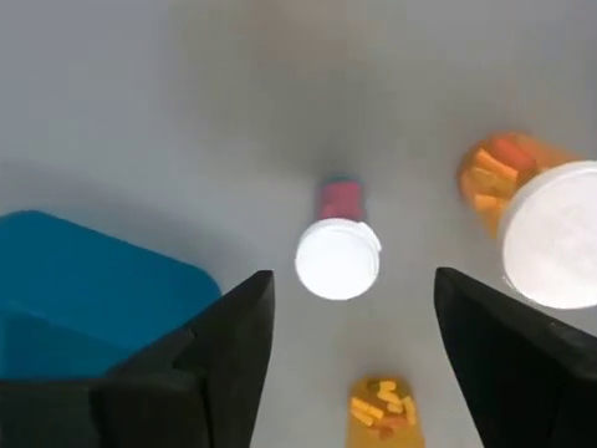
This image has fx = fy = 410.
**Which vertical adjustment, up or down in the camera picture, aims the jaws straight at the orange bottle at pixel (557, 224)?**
up

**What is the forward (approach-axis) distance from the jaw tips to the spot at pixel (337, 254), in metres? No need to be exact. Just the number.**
0.02

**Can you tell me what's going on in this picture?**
A dark two-fingered gripper is poised over a pale grey surface with a few small containers, some holding orange and yellow pieces, and a blue object at the left.

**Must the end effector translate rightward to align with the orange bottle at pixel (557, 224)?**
Yes

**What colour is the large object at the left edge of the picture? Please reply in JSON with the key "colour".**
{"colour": "blue"}

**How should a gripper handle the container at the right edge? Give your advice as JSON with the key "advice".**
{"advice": "Grip it gently around its sides, keep it steady, and avoid twisting or knocking the lid so the contents don't spill."}

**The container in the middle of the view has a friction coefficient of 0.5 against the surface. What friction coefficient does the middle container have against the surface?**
It's 0.5.

